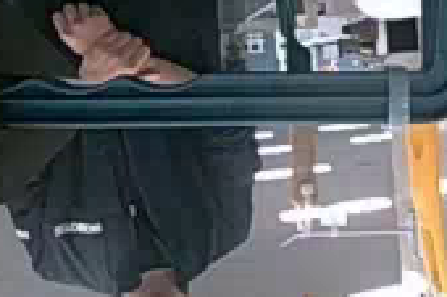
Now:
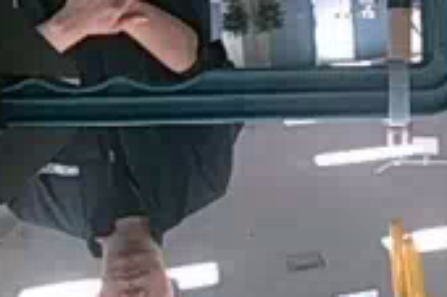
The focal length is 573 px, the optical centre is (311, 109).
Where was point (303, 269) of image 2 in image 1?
out of view
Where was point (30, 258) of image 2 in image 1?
out of view
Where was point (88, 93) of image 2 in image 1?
on the gripper
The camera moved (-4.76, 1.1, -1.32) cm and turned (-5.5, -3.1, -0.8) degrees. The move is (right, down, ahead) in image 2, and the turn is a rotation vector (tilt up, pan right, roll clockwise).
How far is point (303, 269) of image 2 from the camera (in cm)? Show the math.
Same point in image 1: out of view, so can't triangulate
Depth by eye ~ 359.6 cm
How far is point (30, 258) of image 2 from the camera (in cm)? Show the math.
Same point in image 1: out of view, so can't triangulate
Depth by eye ~ 393.4 cm
